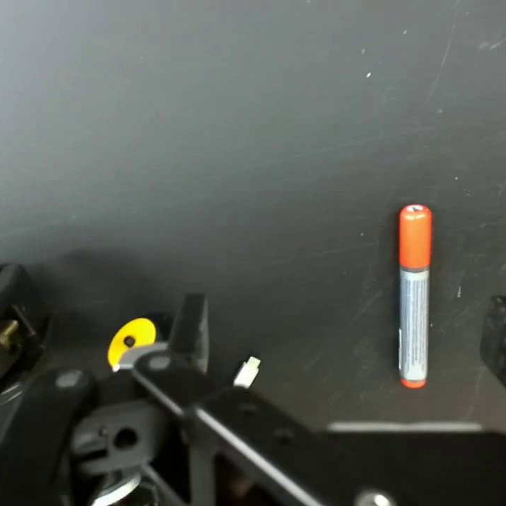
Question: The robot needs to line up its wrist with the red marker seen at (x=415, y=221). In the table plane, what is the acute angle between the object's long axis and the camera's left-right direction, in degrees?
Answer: 83 degrees

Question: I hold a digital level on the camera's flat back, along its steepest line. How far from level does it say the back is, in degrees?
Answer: 24 degrees

